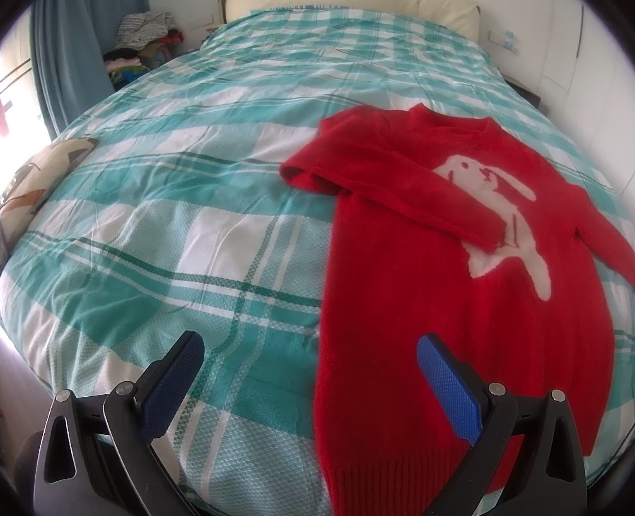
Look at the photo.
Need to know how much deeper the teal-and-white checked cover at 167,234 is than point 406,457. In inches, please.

4.3

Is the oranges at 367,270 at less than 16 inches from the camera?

Oranges not visible.

